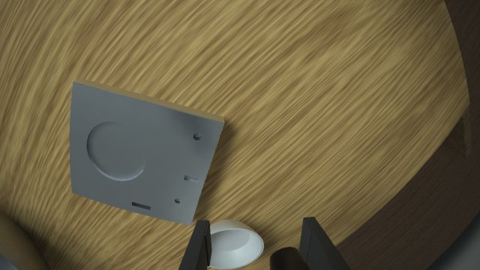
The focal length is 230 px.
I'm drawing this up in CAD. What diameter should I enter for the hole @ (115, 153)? 52 millimetres.
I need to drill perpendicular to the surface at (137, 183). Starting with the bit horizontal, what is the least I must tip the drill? 90 degrees.
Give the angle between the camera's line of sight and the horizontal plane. 65 degrees.
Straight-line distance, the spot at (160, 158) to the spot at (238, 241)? 127 millimetres.
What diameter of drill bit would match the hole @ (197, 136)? 6 millimetres.
